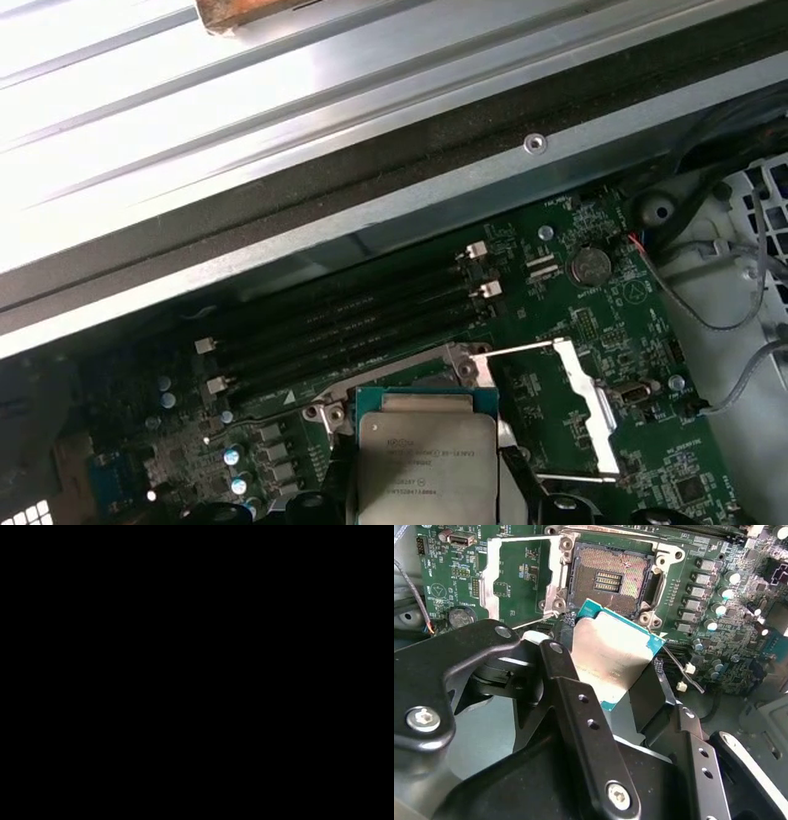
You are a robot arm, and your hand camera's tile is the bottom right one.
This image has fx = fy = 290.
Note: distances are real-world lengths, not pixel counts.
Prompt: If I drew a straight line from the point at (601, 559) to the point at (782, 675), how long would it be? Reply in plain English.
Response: Roughly 18.1 cm in a straight line.

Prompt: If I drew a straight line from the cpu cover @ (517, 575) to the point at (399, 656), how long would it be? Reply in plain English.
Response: Roughly 16.4 cm in a straight line.

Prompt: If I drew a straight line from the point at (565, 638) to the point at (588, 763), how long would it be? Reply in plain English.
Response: Roughly 7.5 cm in a straight line.

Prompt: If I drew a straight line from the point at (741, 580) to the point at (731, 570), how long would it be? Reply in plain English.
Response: Roughly 1.3 cm in a straight line.

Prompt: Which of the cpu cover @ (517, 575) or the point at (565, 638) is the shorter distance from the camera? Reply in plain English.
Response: Should be the point at (565, 638).

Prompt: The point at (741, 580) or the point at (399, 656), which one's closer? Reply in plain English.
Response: Should be the point at (399, 656).

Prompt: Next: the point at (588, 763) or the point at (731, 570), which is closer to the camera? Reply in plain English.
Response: The point at (588, 763) is in front.

